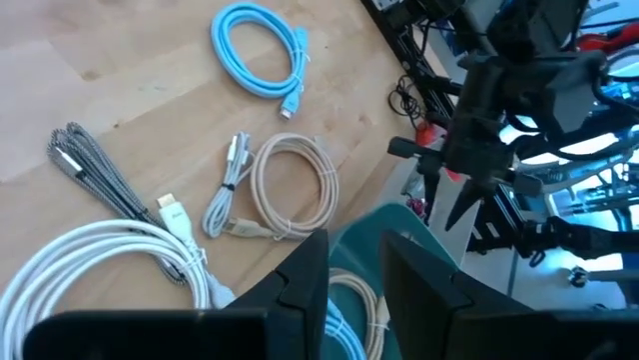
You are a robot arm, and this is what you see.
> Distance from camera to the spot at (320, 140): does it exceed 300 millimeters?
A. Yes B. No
A
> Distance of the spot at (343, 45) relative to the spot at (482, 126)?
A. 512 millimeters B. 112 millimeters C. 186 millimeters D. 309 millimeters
D
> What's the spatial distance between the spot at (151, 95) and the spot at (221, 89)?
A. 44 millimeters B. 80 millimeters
B
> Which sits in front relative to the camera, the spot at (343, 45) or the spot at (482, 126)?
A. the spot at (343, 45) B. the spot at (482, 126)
B
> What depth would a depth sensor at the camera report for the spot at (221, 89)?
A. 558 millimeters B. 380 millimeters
B
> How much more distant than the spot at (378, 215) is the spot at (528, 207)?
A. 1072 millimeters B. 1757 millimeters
B
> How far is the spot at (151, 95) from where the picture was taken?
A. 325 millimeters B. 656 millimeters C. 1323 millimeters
A
